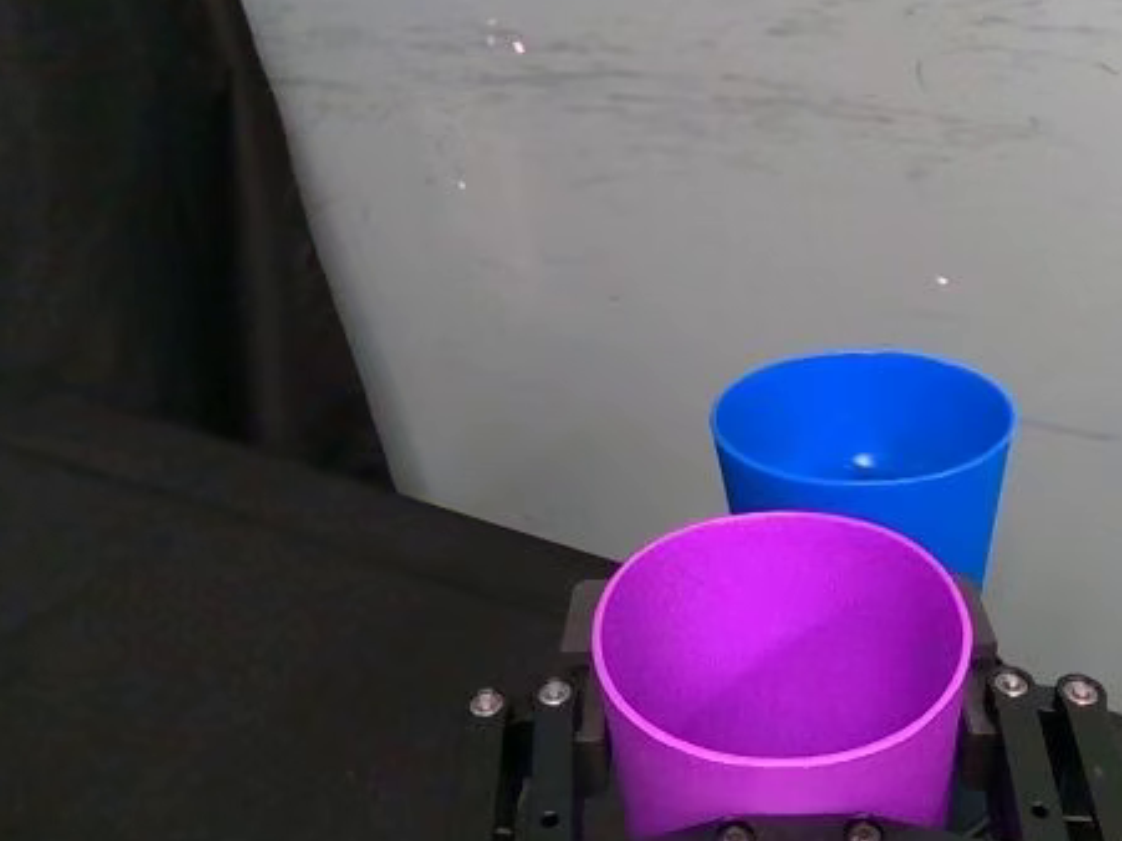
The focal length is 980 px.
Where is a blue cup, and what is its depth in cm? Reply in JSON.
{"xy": [894, 441], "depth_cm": 23.6}
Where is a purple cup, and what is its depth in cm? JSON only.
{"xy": [779, 653], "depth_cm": 16.3}
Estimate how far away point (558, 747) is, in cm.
13.2
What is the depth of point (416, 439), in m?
0.993
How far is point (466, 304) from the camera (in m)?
0.870
